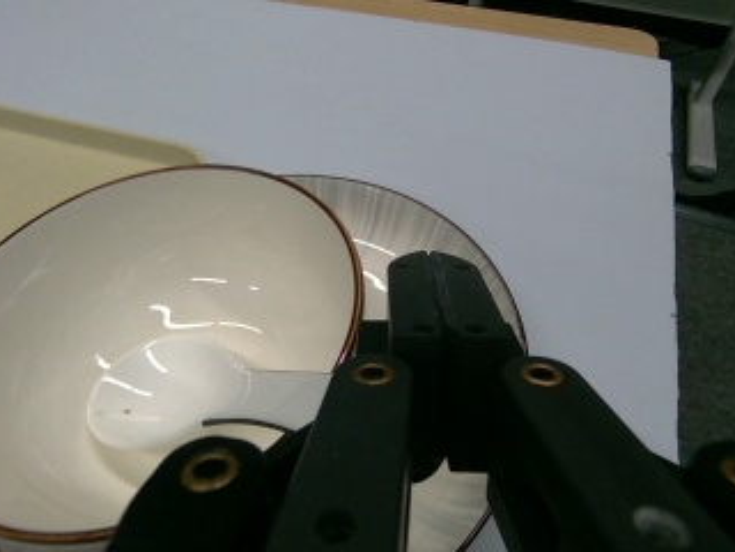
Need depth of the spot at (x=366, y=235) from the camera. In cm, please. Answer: Roughly 21.8 cm.
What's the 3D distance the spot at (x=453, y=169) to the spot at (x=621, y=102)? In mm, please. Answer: The distance is about 139 mm.
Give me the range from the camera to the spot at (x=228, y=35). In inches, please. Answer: Depth: 15.7 in.
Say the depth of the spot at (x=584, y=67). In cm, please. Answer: 35.7 cm or so.
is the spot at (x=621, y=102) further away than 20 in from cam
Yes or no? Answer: No
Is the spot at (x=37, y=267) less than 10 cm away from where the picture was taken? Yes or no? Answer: No
